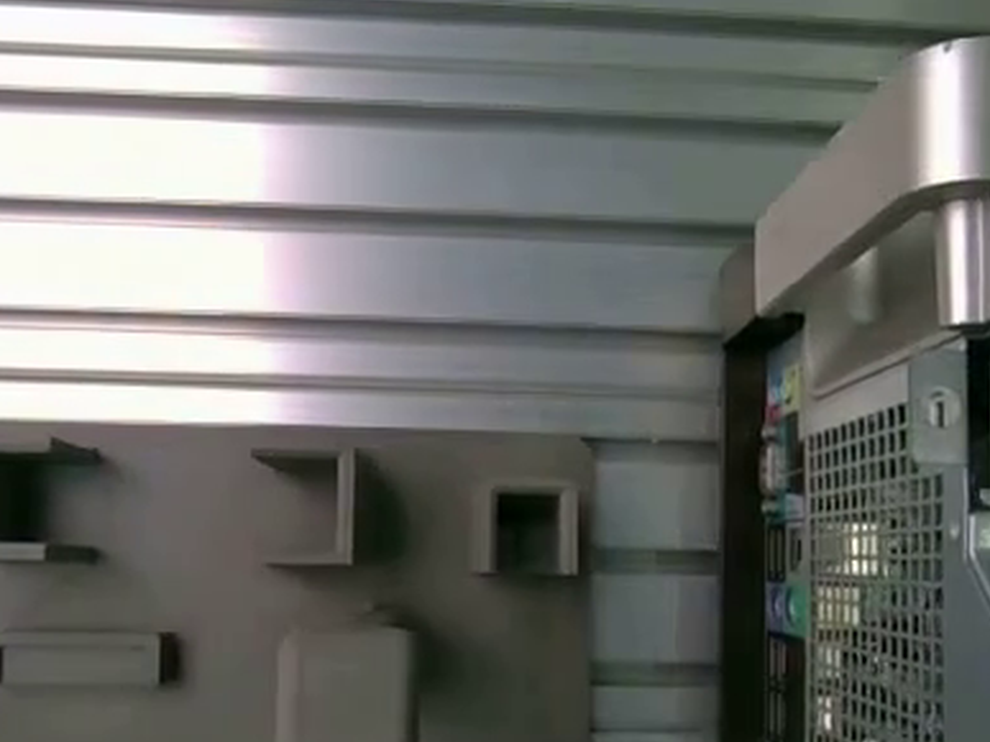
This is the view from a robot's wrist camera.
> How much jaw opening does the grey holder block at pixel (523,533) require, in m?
Something like 0.033 metres.
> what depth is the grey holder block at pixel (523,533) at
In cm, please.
Looks like 34.3 centimetres.
